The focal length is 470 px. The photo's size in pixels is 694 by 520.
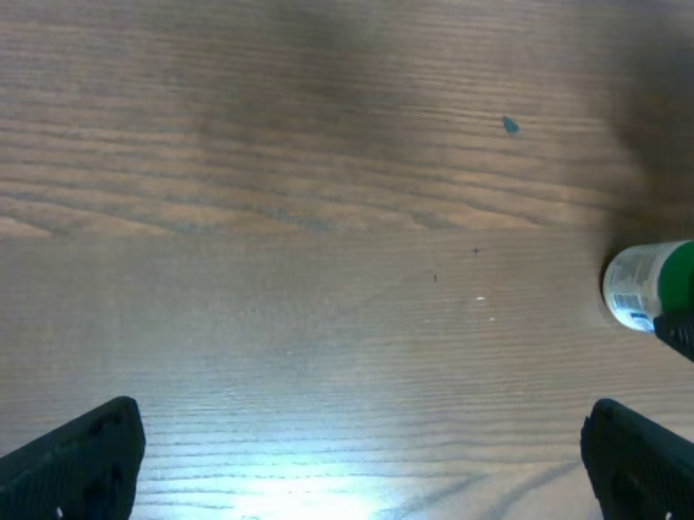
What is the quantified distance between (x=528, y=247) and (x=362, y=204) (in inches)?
5.24

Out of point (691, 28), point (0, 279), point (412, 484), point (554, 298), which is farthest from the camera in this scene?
point (691, 28)

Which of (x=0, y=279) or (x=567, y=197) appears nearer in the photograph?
(x=0, y=279)

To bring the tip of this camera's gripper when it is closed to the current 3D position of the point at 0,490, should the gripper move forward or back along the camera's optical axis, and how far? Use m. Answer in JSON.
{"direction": "back", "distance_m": 0.034}

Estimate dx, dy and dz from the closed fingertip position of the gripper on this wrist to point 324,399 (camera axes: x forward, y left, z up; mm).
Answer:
(226, 17, -61)

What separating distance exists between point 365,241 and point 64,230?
19.6 centimetres

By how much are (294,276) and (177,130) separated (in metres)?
0.126

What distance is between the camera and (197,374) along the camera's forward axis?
1.012ft

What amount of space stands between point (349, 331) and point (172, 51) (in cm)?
22.8

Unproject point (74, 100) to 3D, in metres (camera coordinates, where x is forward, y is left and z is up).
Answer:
(0.311, 0.179, 0.105)

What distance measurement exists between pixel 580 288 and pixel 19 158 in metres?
0.405

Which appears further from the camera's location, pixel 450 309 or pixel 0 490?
pixel 450 309

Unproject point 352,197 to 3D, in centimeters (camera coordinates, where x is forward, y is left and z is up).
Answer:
(33.6, -0.4, 4.5)

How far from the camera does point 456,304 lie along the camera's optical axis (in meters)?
0.342

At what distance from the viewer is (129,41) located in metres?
0.320

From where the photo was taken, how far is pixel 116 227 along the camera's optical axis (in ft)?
1.010

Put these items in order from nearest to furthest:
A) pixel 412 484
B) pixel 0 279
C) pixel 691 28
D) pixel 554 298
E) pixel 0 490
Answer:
1. pixel 0 490
2. pixel 0 279
3. pixel 412 484
4. pixel 554 298
5. pixel 691 28

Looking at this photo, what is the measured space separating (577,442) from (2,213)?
0.429 meters

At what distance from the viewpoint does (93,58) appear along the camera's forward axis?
0.315 m

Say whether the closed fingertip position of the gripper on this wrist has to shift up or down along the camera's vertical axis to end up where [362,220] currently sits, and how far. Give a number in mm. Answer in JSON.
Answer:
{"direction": "up", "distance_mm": 62}

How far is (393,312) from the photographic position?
33.4 centimetres

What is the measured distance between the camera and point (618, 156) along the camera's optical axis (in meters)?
0.377

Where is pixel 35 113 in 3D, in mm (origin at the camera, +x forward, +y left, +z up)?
(306, 201, 95)

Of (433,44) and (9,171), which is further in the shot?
(433,44)

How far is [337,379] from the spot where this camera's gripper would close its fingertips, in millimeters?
233

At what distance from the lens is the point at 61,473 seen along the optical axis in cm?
7.2

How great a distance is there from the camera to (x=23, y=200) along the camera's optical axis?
30.0cm
